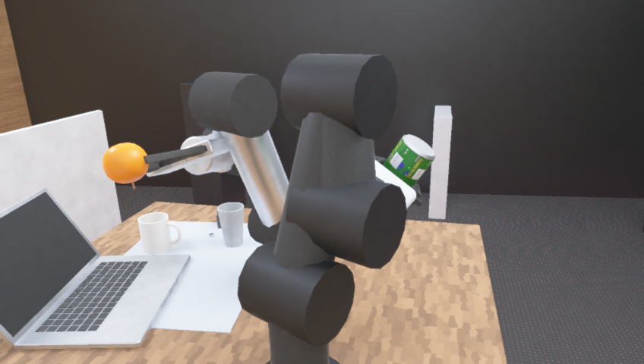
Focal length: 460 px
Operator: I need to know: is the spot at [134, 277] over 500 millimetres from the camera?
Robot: Yes.
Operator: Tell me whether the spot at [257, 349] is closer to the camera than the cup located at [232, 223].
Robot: Yes.
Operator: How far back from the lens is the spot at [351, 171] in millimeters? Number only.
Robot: 571
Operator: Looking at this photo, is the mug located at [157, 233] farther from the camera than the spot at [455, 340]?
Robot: Yes.
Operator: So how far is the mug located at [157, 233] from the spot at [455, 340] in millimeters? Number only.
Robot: 730
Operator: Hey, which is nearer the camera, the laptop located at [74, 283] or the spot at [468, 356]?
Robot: spot at [468, 356]
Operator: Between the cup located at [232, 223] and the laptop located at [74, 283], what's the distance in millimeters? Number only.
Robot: 364
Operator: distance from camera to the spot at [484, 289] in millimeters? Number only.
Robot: 964
